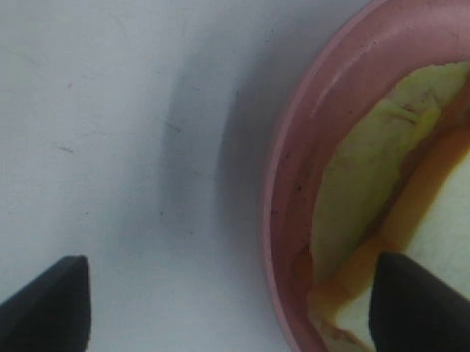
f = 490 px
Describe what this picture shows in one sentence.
A close view from above shows part of a round pink dish holding pale yellow-green and orange-edged white items on a light, slightly marked surface, with two dark, blurry gripper tips at the bottom.
What's the range from the camera to the pink plate at [284, 191]? Give it in metres. Format: JSON
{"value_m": 0.215}
Is the gripper to the left of the pink plate at [284, 191] in the image? Format: JSON
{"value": true}
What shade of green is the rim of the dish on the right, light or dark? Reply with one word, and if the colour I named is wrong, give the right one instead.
Pink
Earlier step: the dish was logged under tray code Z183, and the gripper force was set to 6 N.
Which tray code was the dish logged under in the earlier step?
Tray code Z183
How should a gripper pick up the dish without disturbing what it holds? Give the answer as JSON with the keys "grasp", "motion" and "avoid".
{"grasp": "pinch the raised rim gently", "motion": "lift slowly and keep it level", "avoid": "pressing on or tipping out the contents"}
